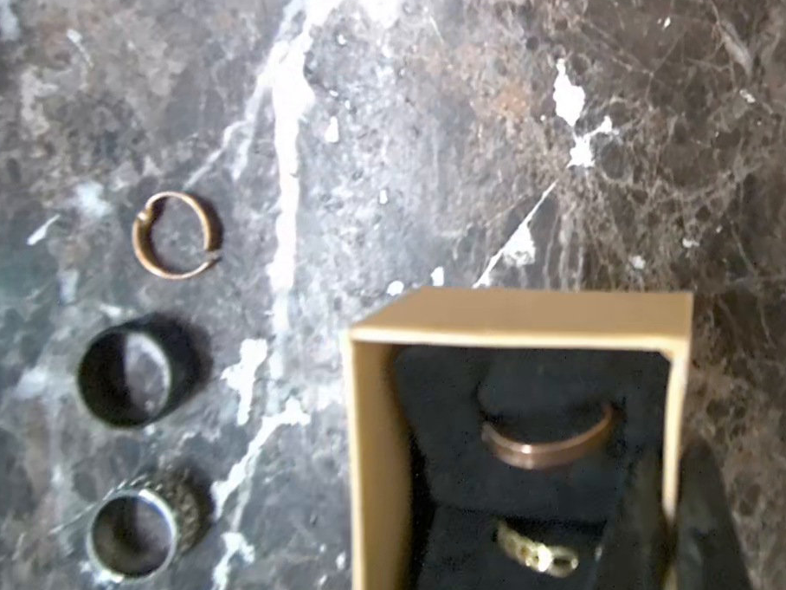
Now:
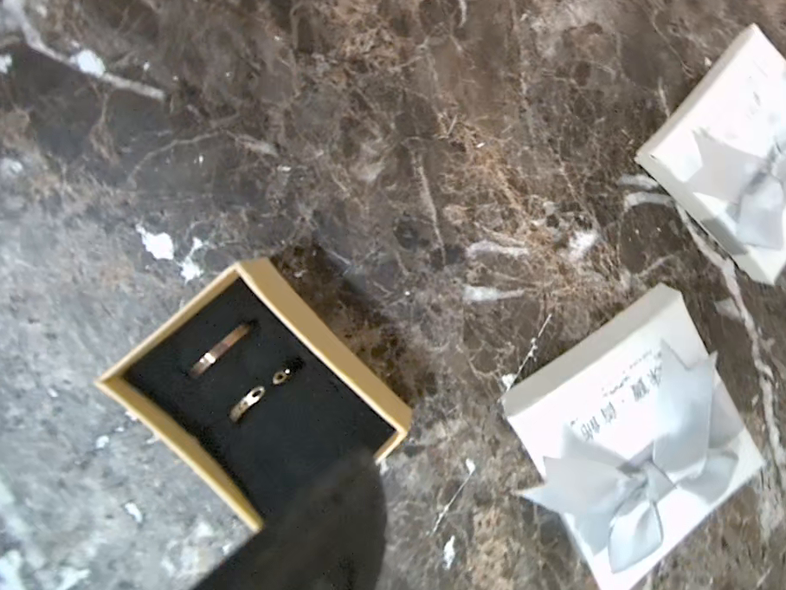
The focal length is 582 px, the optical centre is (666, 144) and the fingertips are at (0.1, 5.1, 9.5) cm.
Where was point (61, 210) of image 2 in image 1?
out of view
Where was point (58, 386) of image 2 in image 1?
[391, 193]
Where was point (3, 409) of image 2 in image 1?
[334, 180]
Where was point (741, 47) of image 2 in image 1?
out of view
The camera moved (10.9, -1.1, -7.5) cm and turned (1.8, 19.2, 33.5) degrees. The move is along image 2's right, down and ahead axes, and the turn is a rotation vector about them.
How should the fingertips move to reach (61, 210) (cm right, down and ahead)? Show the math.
Same point in image 1: out of view, so can't triangulate
Depth by eye ≈ 19.4 cm
Right of the camera ≈ -20.3 cm
Down from the camera ≈ 2.1 cm
From the fingertips = (right, down, depth) - fingertips = (-20.3, 2.1, 19.4) - (0.1, 5.1, 9.5) = (-20.4, -3.0, 9.9) cm
Between the fingers? no
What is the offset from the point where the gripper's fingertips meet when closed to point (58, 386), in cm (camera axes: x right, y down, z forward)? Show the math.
Same point in image 1: (391, 193)
Lens distortion: small
With the camera's turn undone = (391, 193) rotated by (-1.8, -19.2, -33.5) degrees = (212, 469)
Parallax in x = 212 - 58 = 154 px
Pixels from centre = 212 - 666 = -454 px
Depth = (focal length * move right - pixels from centre * move ahead) / parallax = (582 * 10.9 - (-454) * (-7.5)) / 154 = (6343.8 - 3405) / 154 = 2938.8 / 154 = 19.1 cm
Right of the camera ≈ -20.1 cm
Down from the camera ≈ 7.4 cm
From the fingertips = (right, down, depth) - fingertips = (-20.1, 7.4, 19.1) - (0.1, 5.1, 9.5) = (-20.2, 2.3, 9.6) cm
Between the fingers? no
